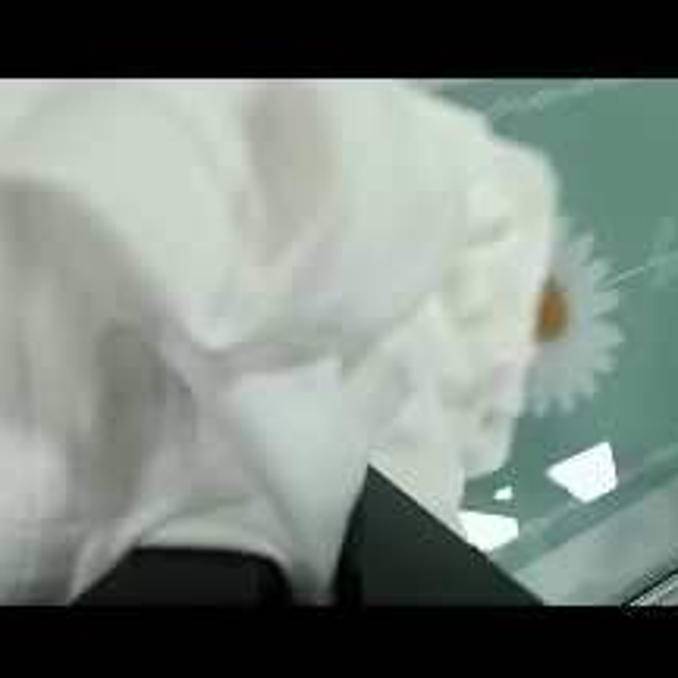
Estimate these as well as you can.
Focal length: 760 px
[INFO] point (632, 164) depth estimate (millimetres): 466
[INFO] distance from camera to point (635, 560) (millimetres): 446
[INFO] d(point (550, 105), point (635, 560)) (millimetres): 270
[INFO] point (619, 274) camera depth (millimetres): 453
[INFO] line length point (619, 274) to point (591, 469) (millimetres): 117
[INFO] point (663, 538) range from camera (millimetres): 455
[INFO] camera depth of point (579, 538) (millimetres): 424
